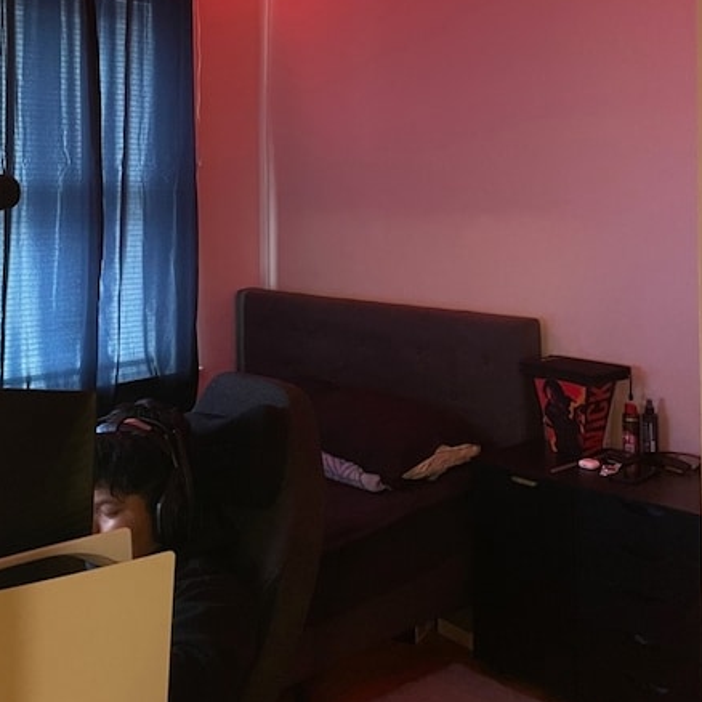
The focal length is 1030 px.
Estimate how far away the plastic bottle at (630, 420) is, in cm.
298.2
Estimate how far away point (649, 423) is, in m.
2.96
